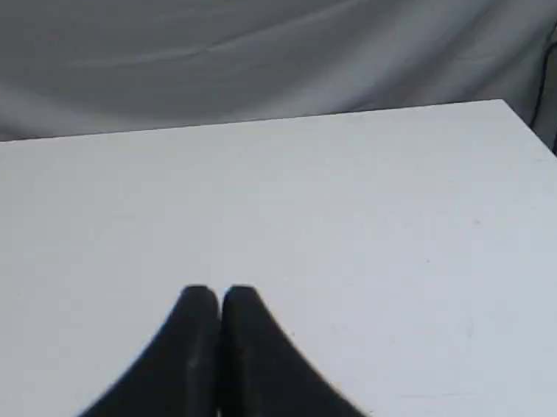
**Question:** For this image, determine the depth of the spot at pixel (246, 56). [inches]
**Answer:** 44.2 inches

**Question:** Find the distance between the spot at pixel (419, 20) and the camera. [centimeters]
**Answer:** 114.8 centimeters

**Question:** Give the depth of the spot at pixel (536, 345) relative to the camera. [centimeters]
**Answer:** 38.8 centimeters

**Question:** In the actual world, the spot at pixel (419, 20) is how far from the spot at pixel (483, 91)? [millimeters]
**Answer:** 202 millimeters

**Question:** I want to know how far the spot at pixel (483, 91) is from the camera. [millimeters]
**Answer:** 1257 millimeters

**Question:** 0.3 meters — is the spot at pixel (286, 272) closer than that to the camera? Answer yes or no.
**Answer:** no

